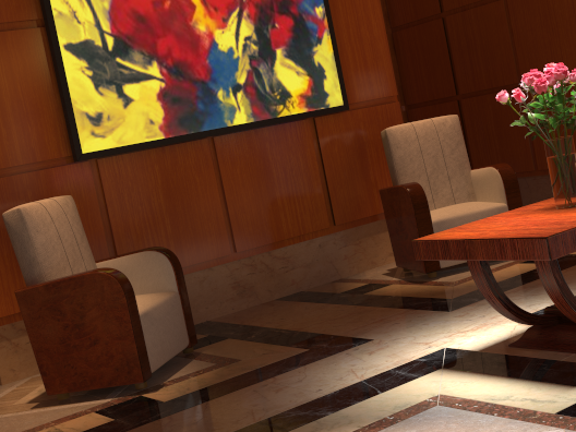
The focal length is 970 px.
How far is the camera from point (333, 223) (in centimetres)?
663

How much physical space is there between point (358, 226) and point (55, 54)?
2426 millimetres

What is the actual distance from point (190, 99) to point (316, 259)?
142 centimetres

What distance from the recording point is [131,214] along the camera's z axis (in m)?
5.80

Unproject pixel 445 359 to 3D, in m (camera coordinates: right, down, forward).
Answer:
(0.66, 0.60, 4.06)

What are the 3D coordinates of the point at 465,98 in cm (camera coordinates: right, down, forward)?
(169, -112, 915)

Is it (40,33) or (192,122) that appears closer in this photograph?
(40,33)

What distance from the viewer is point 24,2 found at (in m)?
5.49

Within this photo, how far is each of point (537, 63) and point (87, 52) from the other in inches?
169

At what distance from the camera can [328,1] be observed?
666 cm

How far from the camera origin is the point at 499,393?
136 inches

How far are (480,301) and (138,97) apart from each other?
2.35 metres

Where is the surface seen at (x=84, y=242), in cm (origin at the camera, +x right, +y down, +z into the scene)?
(-107, 14, 514)

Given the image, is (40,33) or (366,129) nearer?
(40,33)

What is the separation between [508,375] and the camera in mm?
3649

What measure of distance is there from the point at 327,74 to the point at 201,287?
169 cm

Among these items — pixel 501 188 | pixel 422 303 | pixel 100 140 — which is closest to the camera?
pixel 422 303

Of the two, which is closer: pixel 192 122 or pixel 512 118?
pixel 192 122

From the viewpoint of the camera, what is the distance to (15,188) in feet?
17.8

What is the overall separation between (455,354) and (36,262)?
2067 millimetres

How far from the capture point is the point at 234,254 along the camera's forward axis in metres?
6.20

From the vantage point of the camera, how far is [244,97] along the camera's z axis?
20.3 feet

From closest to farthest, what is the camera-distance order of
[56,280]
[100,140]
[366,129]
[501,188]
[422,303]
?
[56,280], [422,303], [100,140], [501,188], [366,129]
